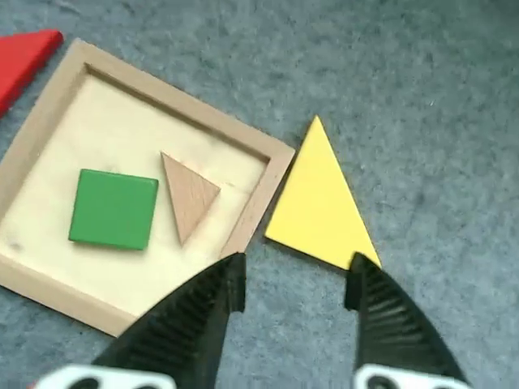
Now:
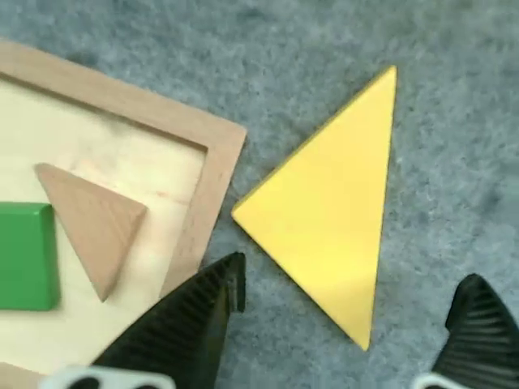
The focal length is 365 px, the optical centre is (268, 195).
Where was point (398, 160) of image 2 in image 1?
[362, 167]
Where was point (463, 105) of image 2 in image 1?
[399, 138]
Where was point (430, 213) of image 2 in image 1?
[382, 202]
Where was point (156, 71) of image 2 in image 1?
[218, 101]
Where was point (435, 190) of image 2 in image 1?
[385, 187]
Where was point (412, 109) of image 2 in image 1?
[370, 138]
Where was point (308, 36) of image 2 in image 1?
[310, 90]
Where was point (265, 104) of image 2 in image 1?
[282, 126]
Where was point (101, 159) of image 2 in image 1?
[177, 149]
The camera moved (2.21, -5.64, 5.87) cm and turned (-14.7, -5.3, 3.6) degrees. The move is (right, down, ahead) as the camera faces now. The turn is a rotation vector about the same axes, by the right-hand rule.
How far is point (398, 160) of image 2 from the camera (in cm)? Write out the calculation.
Same point in image 1: (362, 167)
Lens distortion: small
With the camera's turn undone = (362, 167) rotated by (14.7, 5.3, -3.6) degrees = (401, 59)
Shift in y = 59 - 160 = -101 px
Pixels from centre = 59 - 195 = -136 px
Depth = (focal length * move down - pixels from centre * move ahead) / shift = (365 * (-5.64) - (-136) * 5.87) / (-101) = (-2058.6 - (-798.32)) / (-101) = -1260.28 / (-101) = 12.5 cm
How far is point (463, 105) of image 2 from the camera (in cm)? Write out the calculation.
Same point in image 1: (399, 138)
Lens distortion: small
With the camera's turn undone = (399, 138) rotated by (14.7, 5.3, -3.6) degrees = (444, 20)
Shift in y = 20 - 105 = -85 px
Pixels from centre = 20 - 195 = -175 px
Depth = (focal length * move down - pixels from centre * move ahead) / shift = (365 * (-5.64) - (-175) * 5.87) / (-85) = (-2058.6 - (-1027.25)) / (-85) = -1031.35 / (-85) = 12.1 cm
